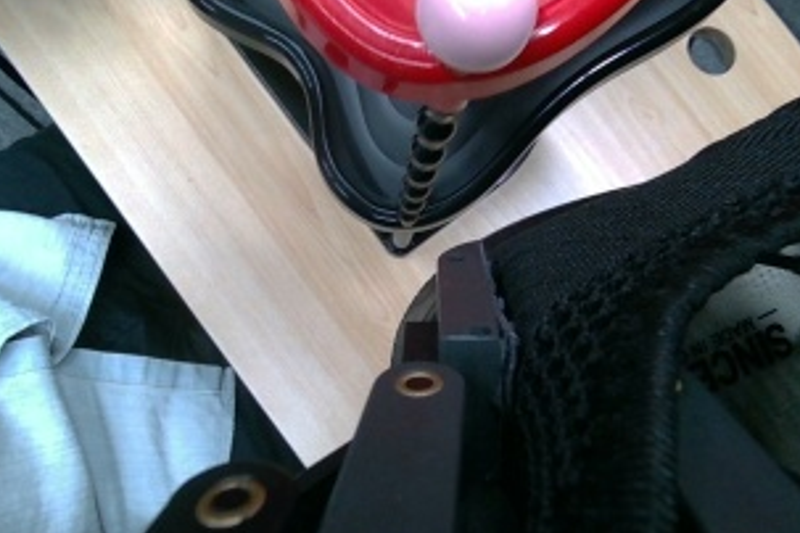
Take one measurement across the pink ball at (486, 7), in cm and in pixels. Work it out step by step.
Real span ~ 3.0 cm
Endpoints: (415, 7), (537, 7)
Span in the image = 537 - 415 = 122 px
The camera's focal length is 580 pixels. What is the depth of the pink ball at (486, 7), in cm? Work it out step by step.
Depth = focal length * real span / span in the image = 580 * 3.0 / 122 = 14.3 cm
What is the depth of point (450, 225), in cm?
48.3
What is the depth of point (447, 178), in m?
0.37
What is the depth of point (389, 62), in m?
0.17
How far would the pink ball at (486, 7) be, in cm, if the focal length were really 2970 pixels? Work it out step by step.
Depth = focal length * real span / span in the image = 2970 * 3.0 / 122 = 73.0 cm
